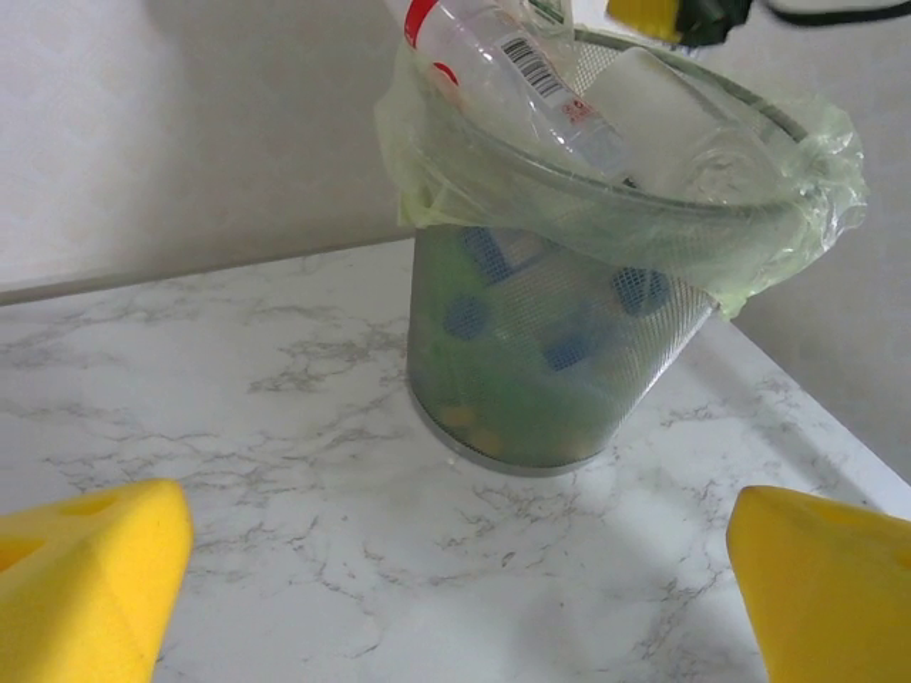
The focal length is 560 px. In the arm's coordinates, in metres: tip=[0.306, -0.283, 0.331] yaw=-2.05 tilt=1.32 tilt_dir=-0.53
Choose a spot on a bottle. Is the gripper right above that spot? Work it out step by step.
Bottle: at (473, 39)
Spot straight below the gripper: below the picture
Offset right in the picture ≈ 0.009 m
Offset up in the picture ≈ 0.309 m
Picture right, in the arm's axes = (cos(yaw), sin(yaw)) = (cos(-2.05), sin(-2.05)) = (-0.461, -0.887)
Picture up, in the arm's axes = (-sin(yaw), cos(yaw)) = (0.887, -0.461)
Move = offset right × picture right + offset up × picture up = 0.009 × (-0.461, -0.887) + 0.309 × (0.887, -0.461) = (0.270, -0.150) m
Goal = tip + move = (0.306, -0.283) + (0.270, -0.150) = (0.576, -0.433) m
Distance to move = √(0.270² + (-0.150)²) = 0.309 m
Lined up (within 0.02 m)? 0.309 ≥ 0.02, so no
